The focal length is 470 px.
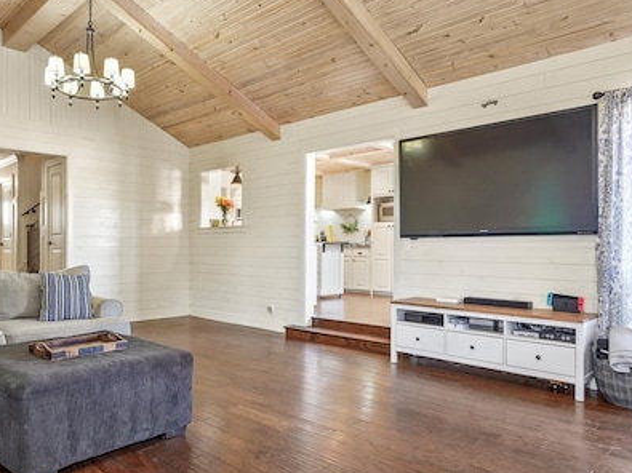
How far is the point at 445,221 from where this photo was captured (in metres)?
4.82

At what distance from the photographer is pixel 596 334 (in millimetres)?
4006

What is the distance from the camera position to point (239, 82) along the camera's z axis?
560cm

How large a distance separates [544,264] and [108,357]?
3.67 metres

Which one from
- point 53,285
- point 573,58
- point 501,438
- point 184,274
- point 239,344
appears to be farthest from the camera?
point 184,274

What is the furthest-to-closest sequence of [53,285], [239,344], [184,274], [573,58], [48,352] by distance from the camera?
[184,274]
[239,344]
[573,58]
[53,285]
[48,352]

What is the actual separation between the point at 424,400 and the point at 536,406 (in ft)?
2.46

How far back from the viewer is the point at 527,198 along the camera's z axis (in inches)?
172

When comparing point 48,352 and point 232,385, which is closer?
point 48,352

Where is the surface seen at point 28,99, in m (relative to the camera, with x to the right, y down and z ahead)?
(-3.61, -1.72, 5.41)

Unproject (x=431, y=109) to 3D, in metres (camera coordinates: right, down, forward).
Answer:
(1.11, -1.27, 5.02)

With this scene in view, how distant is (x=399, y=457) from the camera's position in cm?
251

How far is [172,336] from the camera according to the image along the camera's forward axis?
217 inches

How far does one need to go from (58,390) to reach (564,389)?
371 centimetres

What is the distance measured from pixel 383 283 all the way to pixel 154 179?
4507 mm

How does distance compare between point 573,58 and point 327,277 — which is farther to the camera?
point 327,277

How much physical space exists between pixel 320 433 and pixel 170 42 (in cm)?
437

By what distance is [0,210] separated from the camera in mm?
8443

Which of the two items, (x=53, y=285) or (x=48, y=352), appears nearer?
(x=48, y=352)

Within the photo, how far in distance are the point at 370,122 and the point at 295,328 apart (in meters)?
2.58

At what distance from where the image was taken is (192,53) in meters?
5.27

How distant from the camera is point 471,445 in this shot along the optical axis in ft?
9.04

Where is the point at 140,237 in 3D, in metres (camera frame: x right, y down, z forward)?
(-2.66, 0.01, 6.68)
